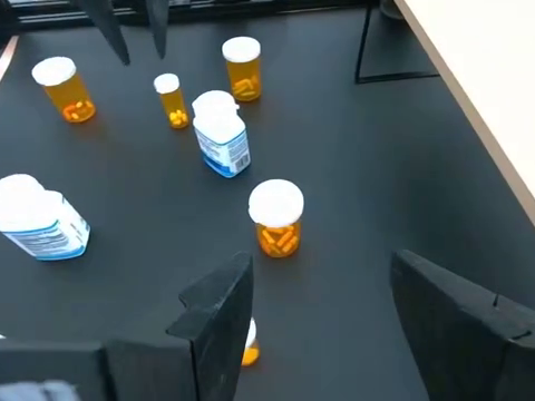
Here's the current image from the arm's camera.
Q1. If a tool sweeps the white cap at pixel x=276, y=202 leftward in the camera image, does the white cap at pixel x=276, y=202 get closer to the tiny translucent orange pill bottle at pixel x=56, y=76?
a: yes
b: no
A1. a

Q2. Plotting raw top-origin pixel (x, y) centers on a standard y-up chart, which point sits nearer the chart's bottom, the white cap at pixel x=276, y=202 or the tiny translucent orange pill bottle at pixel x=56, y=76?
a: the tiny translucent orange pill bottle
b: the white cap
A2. a

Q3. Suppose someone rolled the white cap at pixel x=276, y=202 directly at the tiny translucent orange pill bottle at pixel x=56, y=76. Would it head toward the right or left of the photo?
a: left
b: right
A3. a

